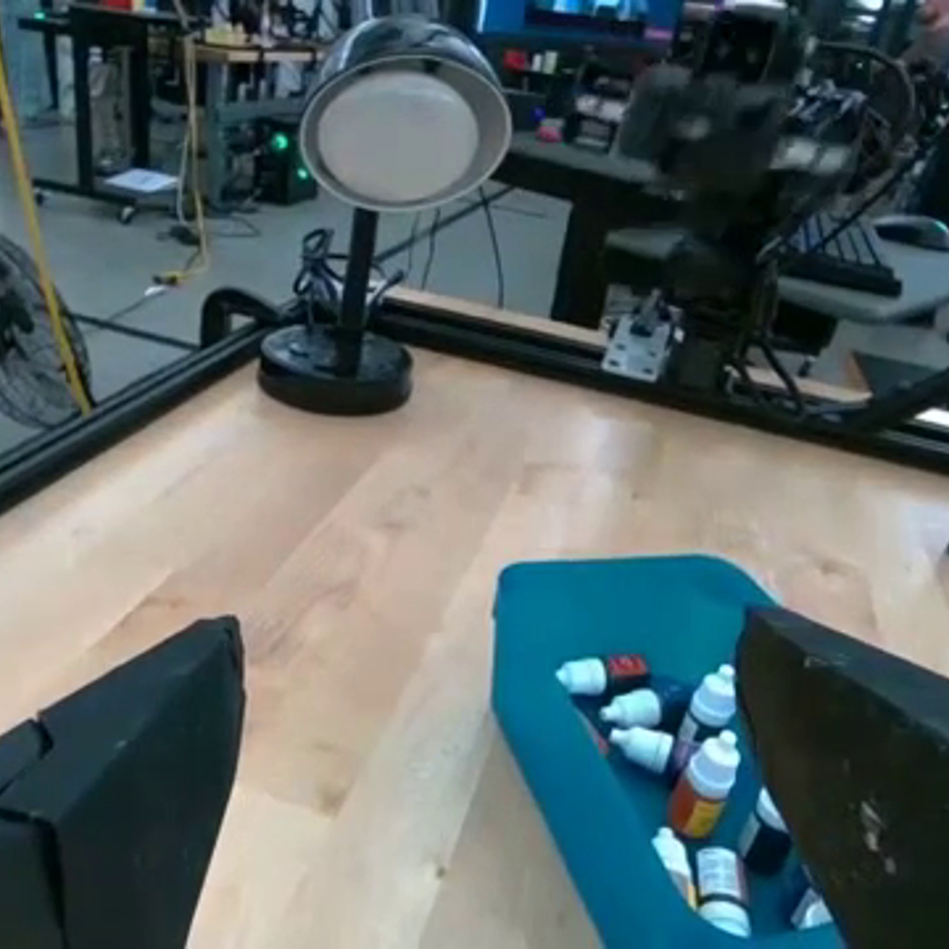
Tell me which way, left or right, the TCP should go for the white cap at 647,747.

Right, judging by the image.

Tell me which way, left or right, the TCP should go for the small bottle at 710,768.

Right, judging by the image.

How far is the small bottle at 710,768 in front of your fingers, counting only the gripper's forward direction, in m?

0.178 meters or so.

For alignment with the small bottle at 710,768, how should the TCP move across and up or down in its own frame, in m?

Shift 0.108 meters to the right and 0.163 meters down.

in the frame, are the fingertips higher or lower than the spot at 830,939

The fingertips are higher in the frame.

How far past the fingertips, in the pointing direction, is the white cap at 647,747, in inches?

The white cap at 647,747: 8.3 inches.

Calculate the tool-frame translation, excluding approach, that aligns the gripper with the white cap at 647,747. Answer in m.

The sideways and vertical offset from the gripper's axis to the white cap at 647,747 is 0.094 meters to the right and 0.178 meters down.

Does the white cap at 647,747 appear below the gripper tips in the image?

Yes.

